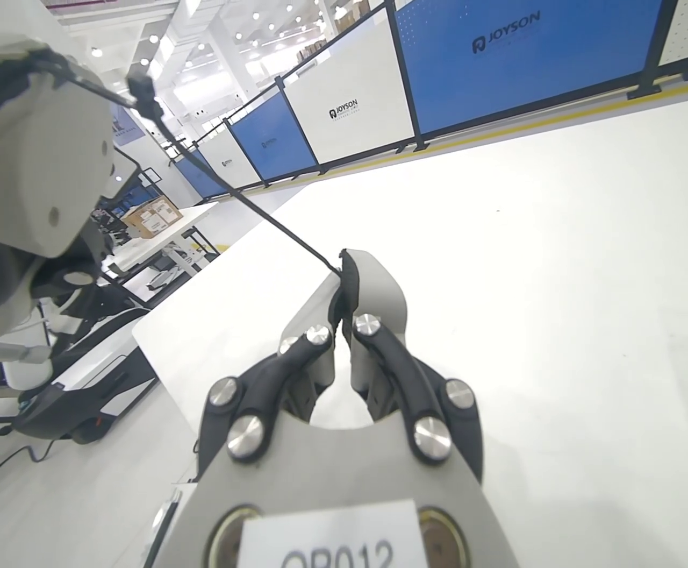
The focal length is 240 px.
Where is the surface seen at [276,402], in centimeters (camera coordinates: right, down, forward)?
(-2.3, 3.7, 6.4)

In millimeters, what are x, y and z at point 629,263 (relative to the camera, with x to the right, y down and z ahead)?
(209, -2, 187)

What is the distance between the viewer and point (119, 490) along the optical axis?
100.0 cm

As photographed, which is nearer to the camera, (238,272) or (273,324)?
(273,324)

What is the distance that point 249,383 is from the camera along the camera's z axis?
7.2cm

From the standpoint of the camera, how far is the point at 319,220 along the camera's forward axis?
18.11 inches

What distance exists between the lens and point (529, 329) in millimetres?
182

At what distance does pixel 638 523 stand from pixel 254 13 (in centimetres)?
552.9

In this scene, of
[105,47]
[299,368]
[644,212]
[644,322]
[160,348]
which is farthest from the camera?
[105,47]

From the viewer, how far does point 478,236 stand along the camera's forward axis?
0.275 m

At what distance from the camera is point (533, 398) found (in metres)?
0.151

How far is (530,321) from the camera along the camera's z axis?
7.32 inches

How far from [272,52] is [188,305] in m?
5.109

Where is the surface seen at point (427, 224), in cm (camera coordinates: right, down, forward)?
(8.8, -5.7, 32.8)

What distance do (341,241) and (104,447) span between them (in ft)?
5.881

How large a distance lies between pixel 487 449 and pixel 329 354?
131 millimetres

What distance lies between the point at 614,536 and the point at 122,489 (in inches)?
65.12

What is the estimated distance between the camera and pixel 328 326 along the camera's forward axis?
0.285 feet

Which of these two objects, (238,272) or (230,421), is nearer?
(230,421)

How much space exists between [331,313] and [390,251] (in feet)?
0.747

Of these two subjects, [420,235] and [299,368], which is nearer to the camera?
[299,368]

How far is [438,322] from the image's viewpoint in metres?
0.217

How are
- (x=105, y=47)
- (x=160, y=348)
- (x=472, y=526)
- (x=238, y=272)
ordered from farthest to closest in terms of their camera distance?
(x=105, y=47) → (x=238, y=272) → (x=160, y=348) → (x=472, y=526)
